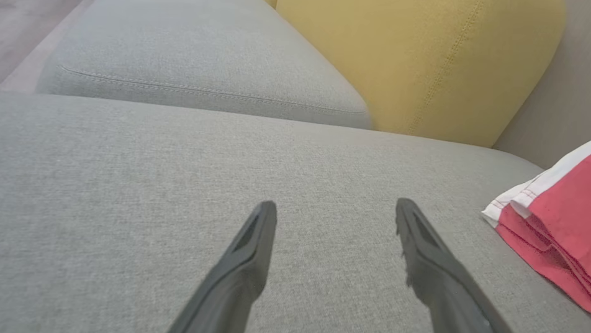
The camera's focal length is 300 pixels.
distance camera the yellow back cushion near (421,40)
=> 22.6 inches
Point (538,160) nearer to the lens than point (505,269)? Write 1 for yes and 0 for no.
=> 0
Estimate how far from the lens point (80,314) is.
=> 5.5 inches
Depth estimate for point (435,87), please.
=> 22.3 inches
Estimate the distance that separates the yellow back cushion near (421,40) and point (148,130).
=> 20.4 inches
